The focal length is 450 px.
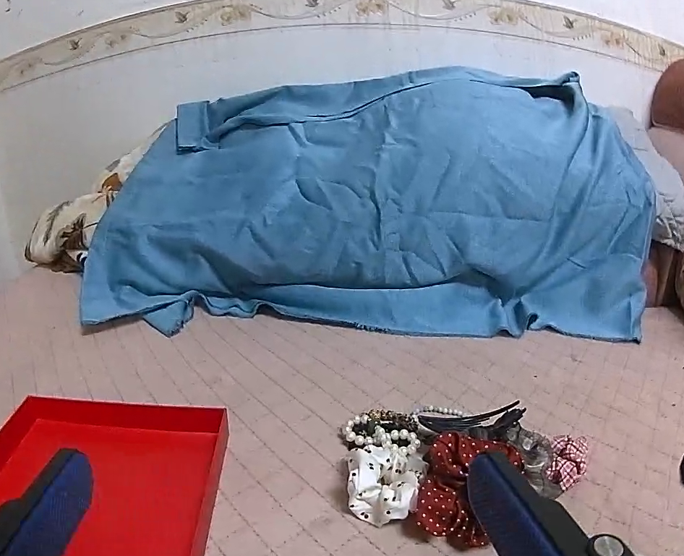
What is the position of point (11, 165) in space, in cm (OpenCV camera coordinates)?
(-90.9, -34.7, 97.1)

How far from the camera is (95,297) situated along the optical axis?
63.1cm

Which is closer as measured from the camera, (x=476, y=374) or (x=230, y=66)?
(x=476, y=374)

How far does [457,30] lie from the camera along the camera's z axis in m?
0.849

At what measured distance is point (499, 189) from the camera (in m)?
0.636

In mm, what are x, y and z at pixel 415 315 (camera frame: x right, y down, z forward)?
(109, 54, 652)

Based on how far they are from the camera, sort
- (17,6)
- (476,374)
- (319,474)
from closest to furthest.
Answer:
(319,474), (476,374), (17,6)

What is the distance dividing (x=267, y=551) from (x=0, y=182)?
1264mm

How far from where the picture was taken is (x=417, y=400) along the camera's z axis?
0.485 m

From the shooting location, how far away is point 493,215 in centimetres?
64.2

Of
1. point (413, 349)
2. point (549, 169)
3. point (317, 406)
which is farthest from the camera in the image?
point (549, 169)

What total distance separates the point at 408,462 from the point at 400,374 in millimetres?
163

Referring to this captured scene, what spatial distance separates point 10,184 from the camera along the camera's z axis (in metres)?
0.993

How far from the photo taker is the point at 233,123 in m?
0.866

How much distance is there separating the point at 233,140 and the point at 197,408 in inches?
23.92

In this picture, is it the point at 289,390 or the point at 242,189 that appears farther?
the point at 242,189

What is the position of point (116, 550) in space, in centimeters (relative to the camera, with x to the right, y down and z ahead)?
(-17.3, 21.2, 26.7)

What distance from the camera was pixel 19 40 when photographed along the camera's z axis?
2.742 ft

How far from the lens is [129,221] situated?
702 mm

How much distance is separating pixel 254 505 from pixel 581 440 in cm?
31.6

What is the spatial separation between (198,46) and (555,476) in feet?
3.332

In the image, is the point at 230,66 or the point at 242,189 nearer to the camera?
the point at 242,189

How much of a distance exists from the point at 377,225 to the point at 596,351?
0.379 metres
